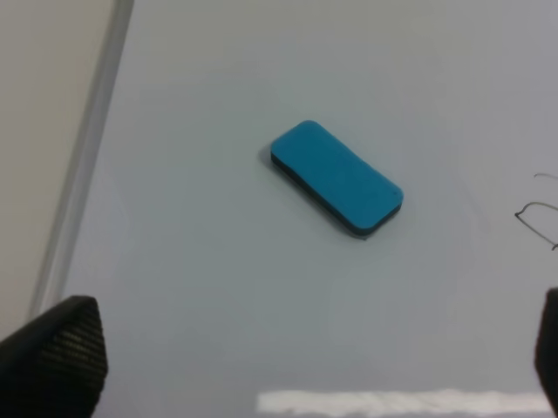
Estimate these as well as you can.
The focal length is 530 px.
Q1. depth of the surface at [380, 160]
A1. 0.408 metres

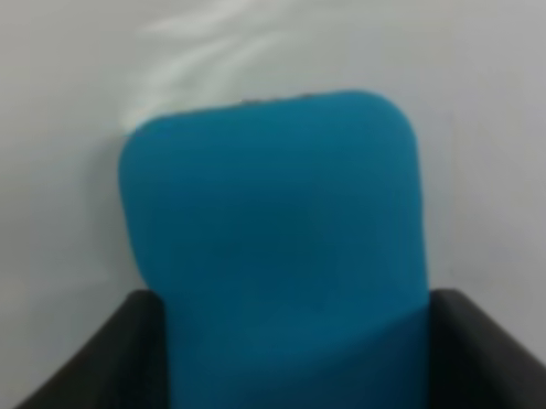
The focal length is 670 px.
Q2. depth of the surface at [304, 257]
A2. 0.117 metres

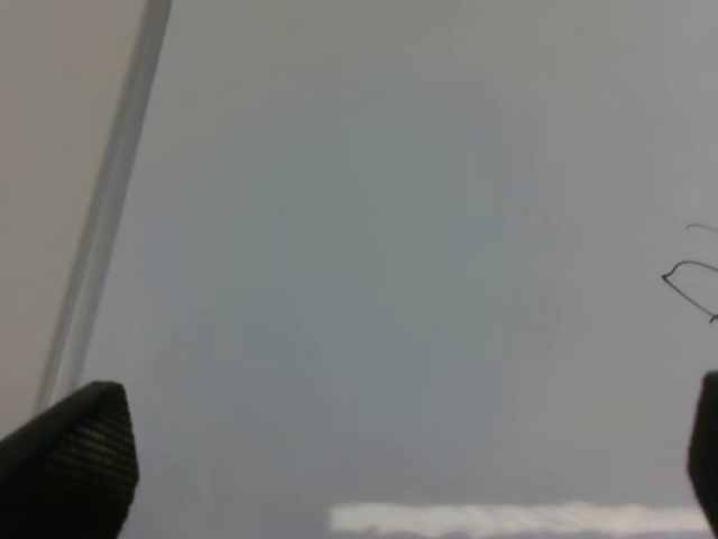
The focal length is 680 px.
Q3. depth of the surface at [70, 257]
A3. 0.394 metres

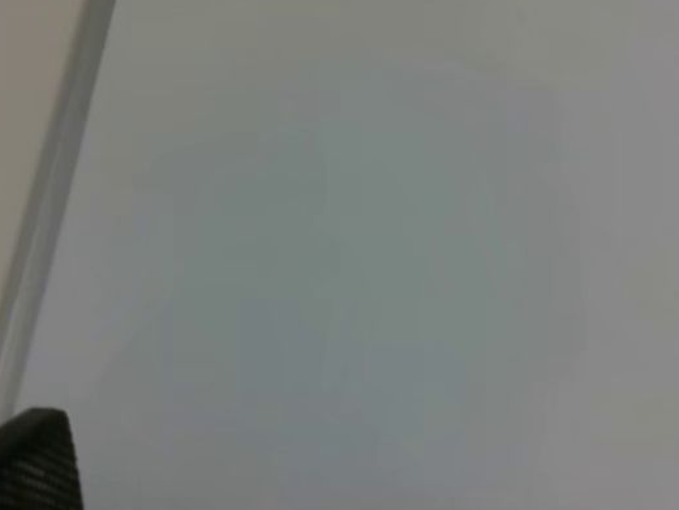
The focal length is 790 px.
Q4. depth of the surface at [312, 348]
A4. 0.366 metres

